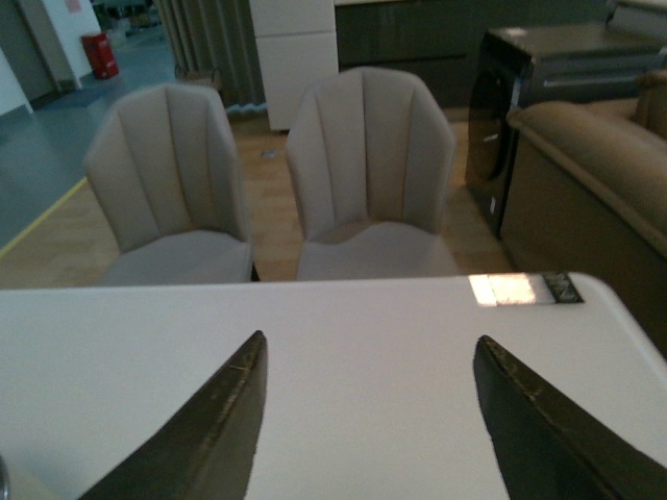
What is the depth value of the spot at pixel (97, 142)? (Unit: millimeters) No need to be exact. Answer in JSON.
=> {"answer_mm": 1185}
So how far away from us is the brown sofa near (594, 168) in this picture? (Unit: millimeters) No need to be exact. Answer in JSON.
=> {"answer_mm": 1185}
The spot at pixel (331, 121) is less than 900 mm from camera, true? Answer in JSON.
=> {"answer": false}
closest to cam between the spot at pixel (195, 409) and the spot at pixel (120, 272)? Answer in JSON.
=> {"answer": "spot at pixel (195, 409)"}
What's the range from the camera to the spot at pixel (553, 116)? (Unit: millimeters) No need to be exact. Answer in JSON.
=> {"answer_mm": 1426}
